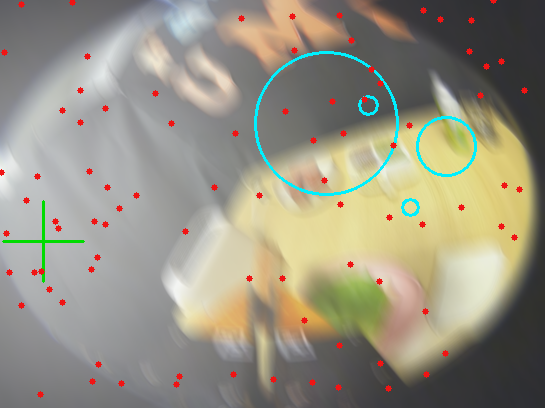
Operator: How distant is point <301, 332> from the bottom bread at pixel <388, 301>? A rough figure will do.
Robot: 190 mm
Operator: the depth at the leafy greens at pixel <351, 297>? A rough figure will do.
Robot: 210 mm
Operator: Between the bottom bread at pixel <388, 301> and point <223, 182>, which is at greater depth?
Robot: Point <223, 182>
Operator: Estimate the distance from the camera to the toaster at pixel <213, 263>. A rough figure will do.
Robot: 305 mm
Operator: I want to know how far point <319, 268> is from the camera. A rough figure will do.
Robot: 317 mm
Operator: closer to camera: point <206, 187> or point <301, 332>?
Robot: Point <301, 332>
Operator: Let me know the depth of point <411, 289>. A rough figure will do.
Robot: 167 mm
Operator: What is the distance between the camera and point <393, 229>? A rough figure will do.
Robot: 271 mm
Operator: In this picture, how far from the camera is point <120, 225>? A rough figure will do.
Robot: 672 mm
